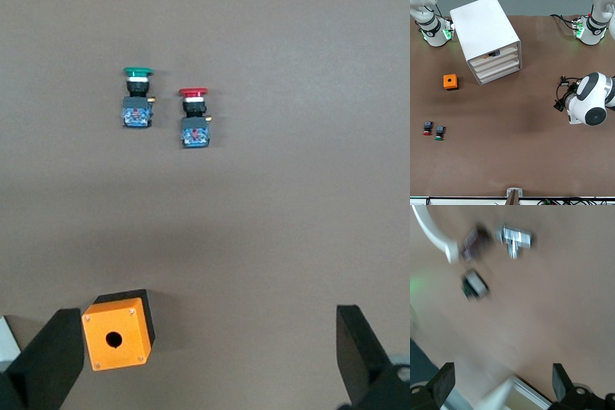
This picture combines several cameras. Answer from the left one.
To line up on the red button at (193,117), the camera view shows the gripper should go up.
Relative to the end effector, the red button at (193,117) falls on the left.
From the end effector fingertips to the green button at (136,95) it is 44.8 cm.
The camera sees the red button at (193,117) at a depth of 57.2 cm.
